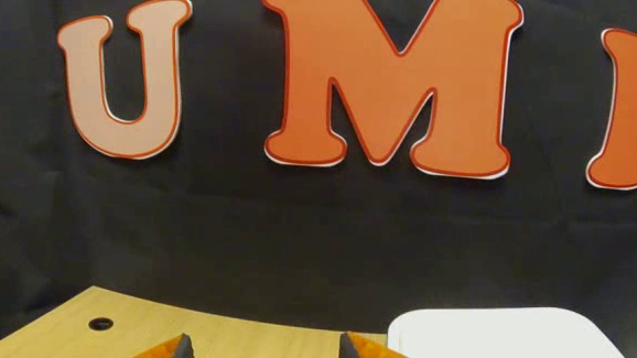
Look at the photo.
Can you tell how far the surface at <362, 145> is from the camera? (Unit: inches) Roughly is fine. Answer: About 19 in
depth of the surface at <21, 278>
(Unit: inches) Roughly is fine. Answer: About 21 in
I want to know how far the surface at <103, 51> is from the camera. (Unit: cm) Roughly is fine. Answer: About 48 cm
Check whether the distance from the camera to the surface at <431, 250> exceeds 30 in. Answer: No
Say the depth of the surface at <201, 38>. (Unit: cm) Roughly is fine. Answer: About 45 cm
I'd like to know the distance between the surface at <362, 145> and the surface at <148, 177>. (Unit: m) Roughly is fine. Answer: About 0.36 m
